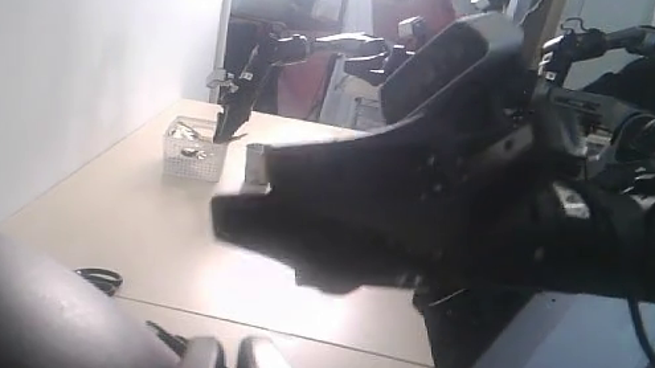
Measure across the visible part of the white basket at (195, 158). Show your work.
True size ≈ 11.7 cm
Opposite edges: (164, 143), (226, 154)
Apparent size = √((226 − 164)² + (154 − 143)²) = 63 px
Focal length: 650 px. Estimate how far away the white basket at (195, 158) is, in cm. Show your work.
Depth = focal length × true size / apparent size = 650 × 11.7 / 63 = 120.7 cm
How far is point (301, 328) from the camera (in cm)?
79.9
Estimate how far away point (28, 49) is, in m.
0.913
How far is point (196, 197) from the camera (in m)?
1.156
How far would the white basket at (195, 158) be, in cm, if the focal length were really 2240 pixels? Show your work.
Depth = focal length × true size / apparent size = 2240 × 11.7 / 63 = 416.0 cm
